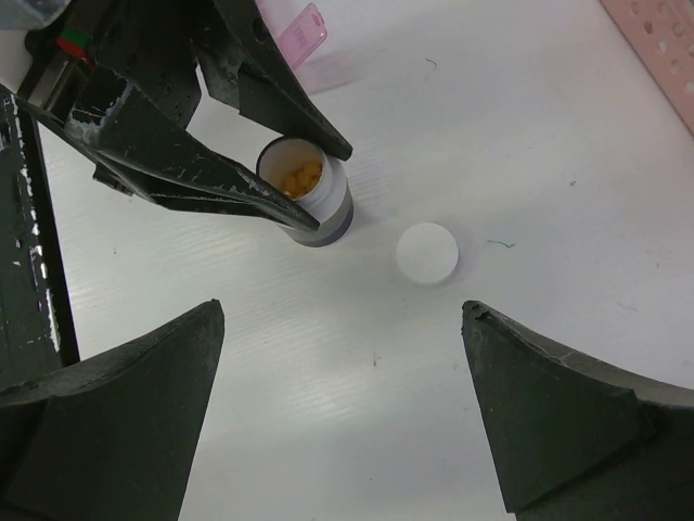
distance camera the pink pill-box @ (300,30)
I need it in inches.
10.8
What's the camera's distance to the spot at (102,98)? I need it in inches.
4.4
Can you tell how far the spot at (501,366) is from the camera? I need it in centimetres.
11.3
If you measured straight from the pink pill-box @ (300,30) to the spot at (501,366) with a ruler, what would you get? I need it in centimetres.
25.2
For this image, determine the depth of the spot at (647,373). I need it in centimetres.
24.7
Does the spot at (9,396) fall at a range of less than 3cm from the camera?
No
